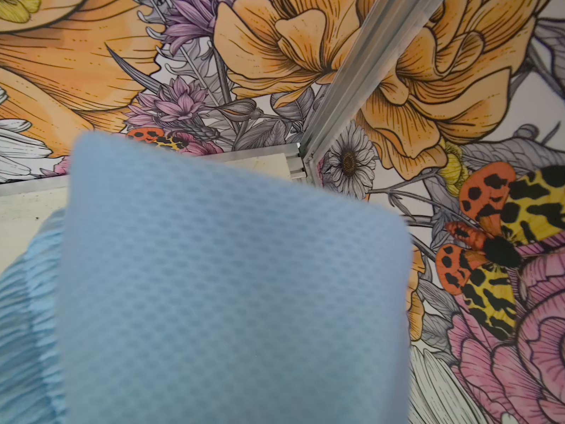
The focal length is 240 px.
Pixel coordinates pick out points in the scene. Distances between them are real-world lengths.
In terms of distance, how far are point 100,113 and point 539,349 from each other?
1.642 ft

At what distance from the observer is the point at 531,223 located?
0.682 feet

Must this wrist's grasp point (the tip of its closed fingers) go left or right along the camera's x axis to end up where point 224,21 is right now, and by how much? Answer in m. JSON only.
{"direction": "left", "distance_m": 0.049}

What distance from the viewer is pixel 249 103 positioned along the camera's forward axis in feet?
1.15

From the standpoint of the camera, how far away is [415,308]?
33.1 cm

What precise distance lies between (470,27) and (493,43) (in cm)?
2.6

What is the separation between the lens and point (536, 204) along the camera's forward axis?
0.670 feet

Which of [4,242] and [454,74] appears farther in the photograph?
[4,242]

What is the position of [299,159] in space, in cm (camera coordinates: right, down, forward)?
(3.1, -9.5, 48.0)

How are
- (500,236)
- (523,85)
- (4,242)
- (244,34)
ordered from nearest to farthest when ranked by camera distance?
(523,85) → (500,236) → (244,34) → (4,242)

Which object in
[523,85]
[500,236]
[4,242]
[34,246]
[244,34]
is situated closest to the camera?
[34,246]

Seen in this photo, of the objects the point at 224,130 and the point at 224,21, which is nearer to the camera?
the point at 224,21

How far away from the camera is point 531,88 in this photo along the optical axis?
0.649ft

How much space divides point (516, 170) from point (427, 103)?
0.10 m

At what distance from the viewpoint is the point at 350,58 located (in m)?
0.32

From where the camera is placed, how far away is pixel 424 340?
1.059ft

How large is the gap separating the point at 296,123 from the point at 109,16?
0.29m

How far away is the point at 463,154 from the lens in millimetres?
247

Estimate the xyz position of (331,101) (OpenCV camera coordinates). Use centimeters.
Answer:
(7.2, -15.7, 37.7)

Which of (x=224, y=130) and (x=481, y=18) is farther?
(x=224, y=130)

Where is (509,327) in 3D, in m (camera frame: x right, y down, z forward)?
(0.206, 0.098, 0.231)

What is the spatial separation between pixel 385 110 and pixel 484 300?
9.01 inches

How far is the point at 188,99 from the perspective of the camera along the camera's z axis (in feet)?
1.00

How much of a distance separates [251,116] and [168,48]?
15.6 cm

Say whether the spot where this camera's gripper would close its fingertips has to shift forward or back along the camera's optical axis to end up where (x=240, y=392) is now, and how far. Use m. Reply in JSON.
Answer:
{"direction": "back", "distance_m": 0.045}

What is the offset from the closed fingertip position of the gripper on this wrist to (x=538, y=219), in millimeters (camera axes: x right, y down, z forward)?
(208, -49, 112)

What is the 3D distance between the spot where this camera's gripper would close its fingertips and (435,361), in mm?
324
